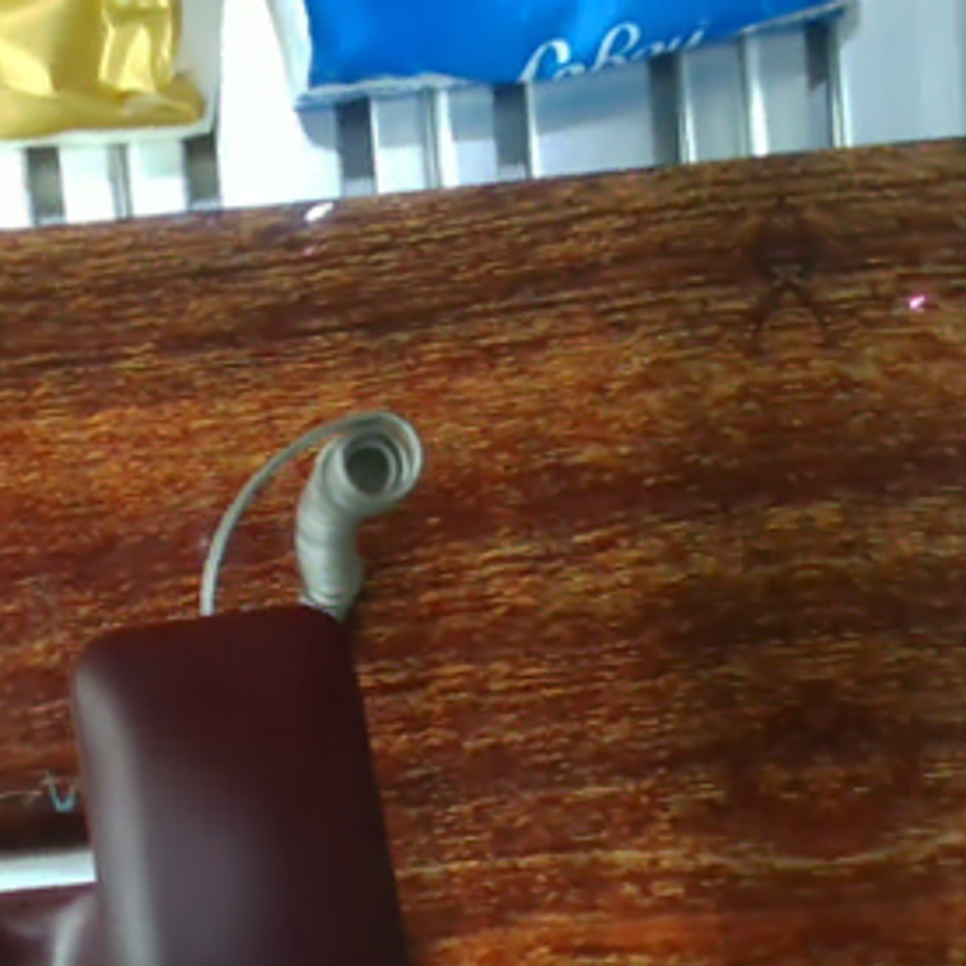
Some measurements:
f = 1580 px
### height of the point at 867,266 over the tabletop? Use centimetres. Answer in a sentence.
Its height is 0.0 centimetres.

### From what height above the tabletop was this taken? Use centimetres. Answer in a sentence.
The camera is at 40.3 centimetres.

